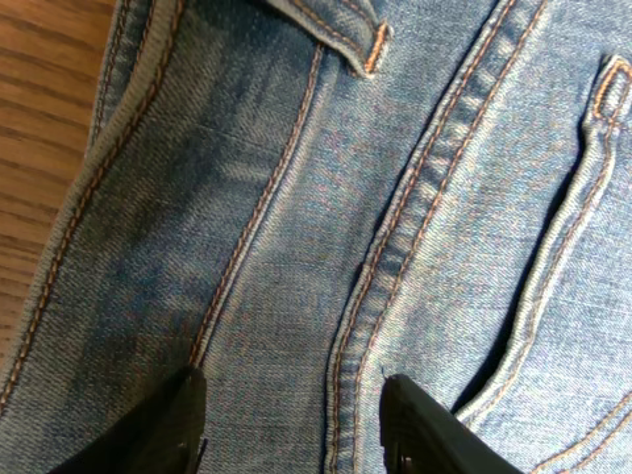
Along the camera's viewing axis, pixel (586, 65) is twelve centimetres out.
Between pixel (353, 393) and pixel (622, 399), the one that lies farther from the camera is pixel (622, 399).
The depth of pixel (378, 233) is eleven centimetres.
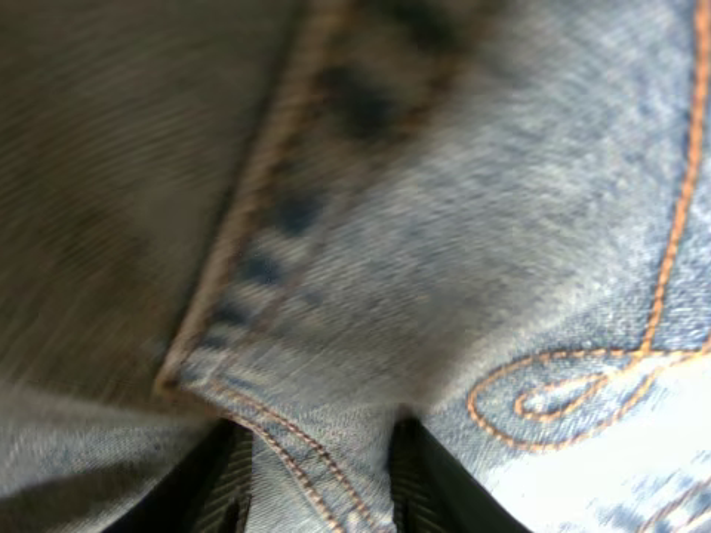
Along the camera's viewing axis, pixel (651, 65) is six centimetres out.
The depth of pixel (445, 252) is eight centimetres.
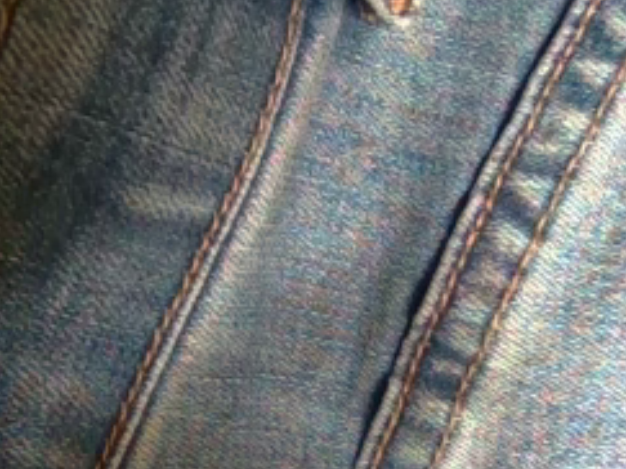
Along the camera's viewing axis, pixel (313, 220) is twelve centimetres out.
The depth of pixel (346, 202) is twelve centimetres.
